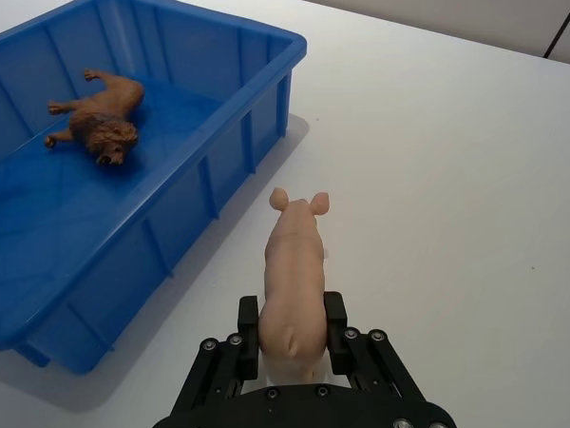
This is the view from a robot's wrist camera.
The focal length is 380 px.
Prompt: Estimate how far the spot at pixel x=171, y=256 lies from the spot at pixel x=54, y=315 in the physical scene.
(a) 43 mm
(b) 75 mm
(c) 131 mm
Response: b

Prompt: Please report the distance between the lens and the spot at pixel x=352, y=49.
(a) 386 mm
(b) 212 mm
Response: a

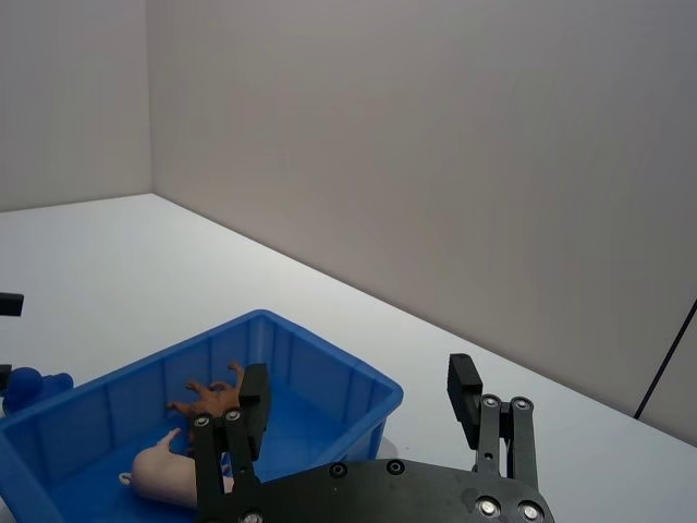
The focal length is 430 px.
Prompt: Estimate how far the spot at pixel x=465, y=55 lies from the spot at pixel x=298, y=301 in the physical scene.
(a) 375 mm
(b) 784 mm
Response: a

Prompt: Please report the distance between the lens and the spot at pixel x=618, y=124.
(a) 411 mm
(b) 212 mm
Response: a

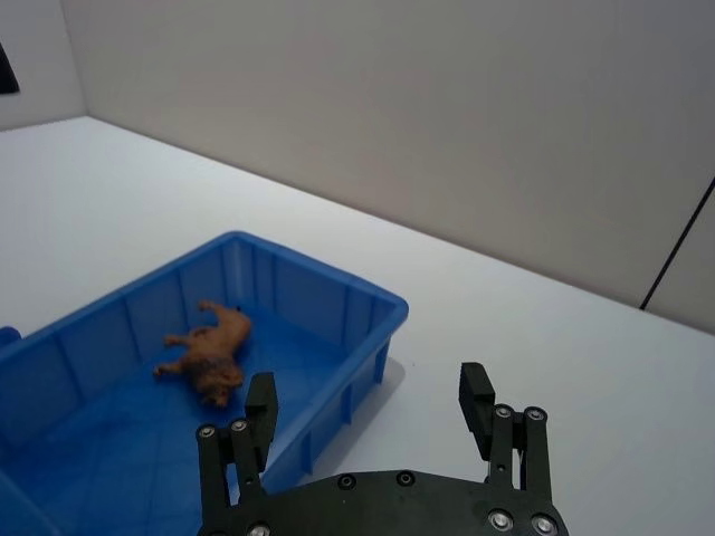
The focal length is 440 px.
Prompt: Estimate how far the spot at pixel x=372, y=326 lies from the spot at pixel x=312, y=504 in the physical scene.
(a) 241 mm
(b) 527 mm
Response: a

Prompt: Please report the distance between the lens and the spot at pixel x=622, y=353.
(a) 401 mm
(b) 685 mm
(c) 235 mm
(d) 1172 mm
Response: a

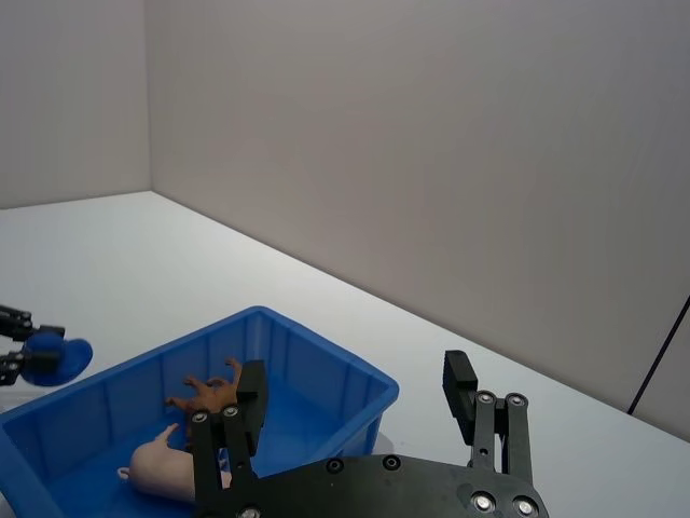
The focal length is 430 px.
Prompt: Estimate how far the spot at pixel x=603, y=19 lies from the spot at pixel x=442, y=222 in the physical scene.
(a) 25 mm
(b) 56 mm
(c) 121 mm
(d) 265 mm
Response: d

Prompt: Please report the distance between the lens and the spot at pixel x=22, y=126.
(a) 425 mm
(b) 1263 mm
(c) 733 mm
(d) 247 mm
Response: c

